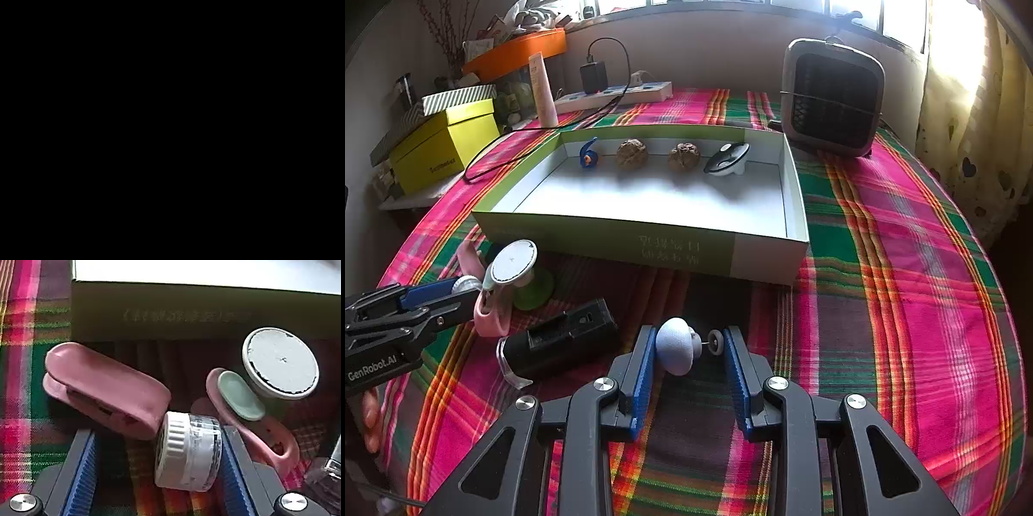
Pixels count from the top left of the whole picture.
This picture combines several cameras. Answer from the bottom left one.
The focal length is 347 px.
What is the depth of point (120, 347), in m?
0.156
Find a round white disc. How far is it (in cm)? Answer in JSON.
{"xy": [280, 361], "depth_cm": 12.9}
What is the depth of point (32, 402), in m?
0.133
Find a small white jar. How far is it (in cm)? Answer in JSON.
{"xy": [187, 451], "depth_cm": 10.7}
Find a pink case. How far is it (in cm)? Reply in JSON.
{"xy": [102, 394], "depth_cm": 11.7}
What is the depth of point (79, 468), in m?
0.095
